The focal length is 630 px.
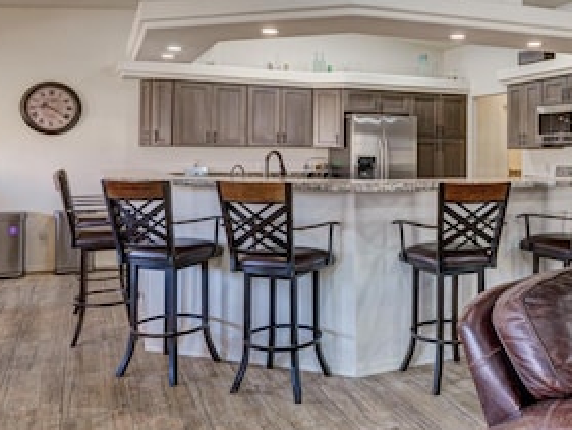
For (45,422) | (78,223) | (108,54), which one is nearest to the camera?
(45,422)

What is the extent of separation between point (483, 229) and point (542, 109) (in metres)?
3.29

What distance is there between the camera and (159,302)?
4547 millimetres

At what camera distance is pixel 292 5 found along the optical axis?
12.1ft

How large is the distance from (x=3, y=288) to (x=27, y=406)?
3209mm

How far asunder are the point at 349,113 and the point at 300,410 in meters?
4.73

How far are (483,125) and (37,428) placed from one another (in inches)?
251

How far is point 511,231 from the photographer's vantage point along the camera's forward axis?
159 inches

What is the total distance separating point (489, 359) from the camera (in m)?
1.76

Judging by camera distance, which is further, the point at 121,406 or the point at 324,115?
the point at 324,115

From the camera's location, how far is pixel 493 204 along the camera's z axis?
352 centimetres

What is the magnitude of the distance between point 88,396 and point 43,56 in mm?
4425

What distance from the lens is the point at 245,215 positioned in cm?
362

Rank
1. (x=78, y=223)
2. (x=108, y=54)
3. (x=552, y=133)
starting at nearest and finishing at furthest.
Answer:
1. (x=78, y=223)
2. (x=552, y=133)
3. (x=108, y=54)

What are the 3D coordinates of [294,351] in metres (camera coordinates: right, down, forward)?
(0.07, 0.69, 3.40)

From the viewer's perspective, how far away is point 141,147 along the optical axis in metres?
7.17

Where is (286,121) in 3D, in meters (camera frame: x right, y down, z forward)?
(0.02, -1.11, 7.40)

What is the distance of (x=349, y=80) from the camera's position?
7.35 m

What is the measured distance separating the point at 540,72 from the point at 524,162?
1299 millimetres

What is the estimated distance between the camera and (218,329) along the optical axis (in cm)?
417

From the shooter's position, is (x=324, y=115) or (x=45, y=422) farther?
(x=324, y=115)

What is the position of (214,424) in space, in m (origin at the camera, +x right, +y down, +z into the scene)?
(-0.30, 0.96, 3.18)

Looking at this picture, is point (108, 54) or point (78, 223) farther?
point (108, 54)
